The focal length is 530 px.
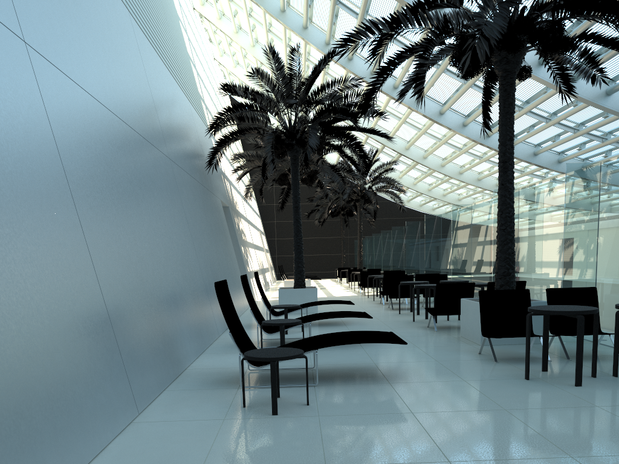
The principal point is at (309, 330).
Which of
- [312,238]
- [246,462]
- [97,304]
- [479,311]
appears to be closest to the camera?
[246,462]

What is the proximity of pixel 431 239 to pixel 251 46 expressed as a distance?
14.8 metres

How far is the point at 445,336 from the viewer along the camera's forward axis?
902 cm

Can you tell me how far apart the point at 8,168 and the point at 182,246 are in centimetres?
499

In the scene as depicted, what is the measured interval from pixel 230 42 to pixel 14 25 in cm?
2633

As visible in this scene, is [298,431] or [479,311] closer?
[298,431]

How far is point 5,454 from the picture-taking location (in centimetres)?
277

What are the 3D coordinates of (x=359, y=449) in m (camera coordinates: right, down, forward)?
(0.36, 0.85, 3.76)

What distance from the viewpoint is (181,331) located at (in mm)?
7048

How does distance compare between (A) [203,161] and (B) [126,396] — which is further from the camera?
(A) [203,161]

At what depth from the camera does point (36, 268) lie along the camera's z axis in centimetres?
359

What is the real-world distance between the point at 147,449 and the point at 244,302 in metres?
11.3

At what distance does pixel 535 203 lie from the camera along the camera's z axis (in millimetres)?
9788

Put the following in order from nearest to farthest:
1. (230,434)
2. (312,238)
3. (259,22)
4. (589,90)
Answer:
(230,434), (589,90), (259,22), (312,238)

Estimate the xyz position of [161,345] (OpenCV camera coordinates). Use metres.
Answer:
(-1.69, 0.17, 6.02)

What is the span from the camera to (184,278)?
804 cm

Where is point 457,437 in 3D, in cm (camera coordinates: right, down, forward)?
(112, 81, 396)

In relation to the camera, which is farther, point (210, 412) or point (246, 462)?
point (210, 412)

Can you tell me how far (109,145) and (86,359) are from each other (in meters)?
3.10

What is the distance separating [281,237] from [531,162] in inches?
835

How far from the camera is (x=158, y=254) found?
690 centimetres

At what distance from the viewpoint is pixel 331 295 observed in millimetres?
20484

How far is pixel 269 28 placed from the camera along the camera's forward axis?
71.3 ft
